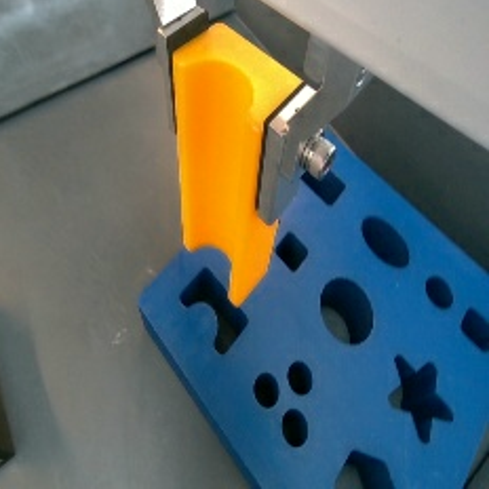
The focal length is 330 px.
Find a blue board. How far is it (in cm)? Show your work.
Pixel: (363, 348)
Endpoints: (222, 440), (468, 262)
Size in the image = √((468 - 222)² + (440 - 262)²) = 304 px
Actual size ≈ 24.0 cm
Depth = focal length · actual size / size in the image = 330 · 24.0 / 304 = 26.1 cm
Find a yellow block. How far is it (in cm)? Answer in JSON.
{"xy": [226, 89], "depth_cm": 13.7}
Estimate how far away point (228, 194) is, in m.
0.173
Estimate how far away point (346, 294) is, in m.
0.288
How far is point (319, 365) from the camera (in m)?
0.246
